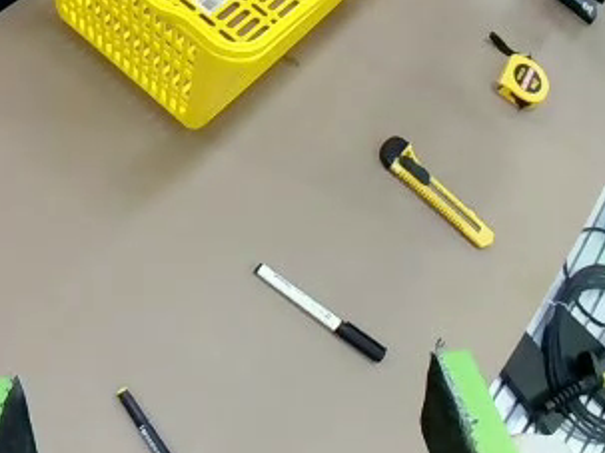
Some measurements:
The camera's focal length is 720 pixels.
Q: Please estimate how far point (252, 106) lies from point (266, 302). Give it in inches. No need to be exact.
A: 8
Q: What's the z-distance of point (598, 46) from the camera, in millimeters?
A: 896
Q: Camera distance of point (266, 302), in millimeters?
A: 627
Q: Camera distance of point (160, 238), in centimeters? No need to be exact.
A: 62
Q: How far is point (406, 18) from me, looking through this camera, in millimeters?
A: 800
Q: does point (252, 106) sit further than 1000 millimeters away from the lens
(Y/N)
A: N.
